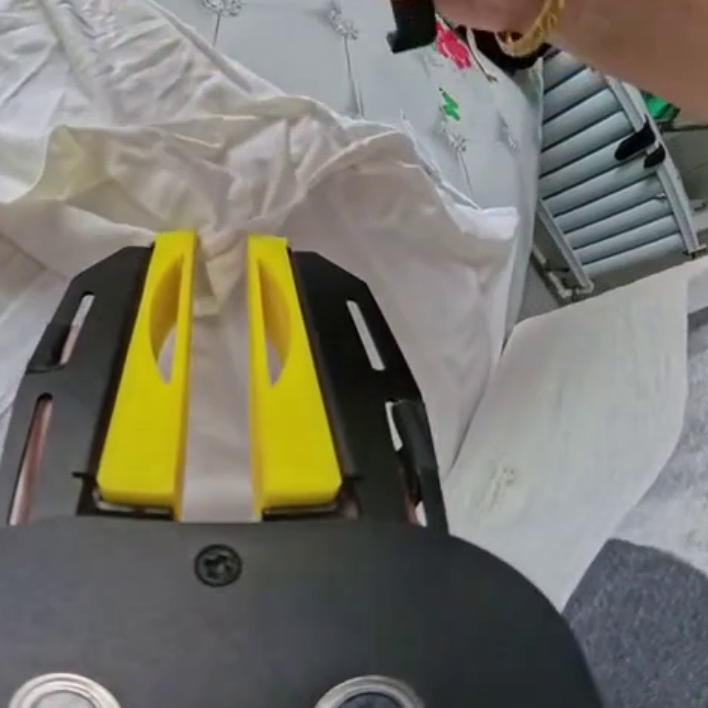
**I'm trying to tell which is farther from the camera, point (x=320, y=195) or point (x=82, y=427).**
point (x=320, y=195)

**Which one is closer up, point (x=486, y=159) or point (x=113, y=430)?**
point (x=113, y=430)

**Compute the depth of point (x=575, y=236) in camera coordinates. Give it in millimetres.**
2332

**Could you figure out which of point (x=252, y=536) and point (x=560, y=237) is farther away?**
point (x=560, y=237)

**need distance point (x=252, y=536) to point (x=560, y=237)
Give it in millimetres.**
2702

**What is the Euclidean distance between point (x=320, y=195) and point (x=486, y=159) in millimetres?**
305

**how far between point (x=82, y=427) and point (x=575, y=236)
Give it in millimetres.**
2724

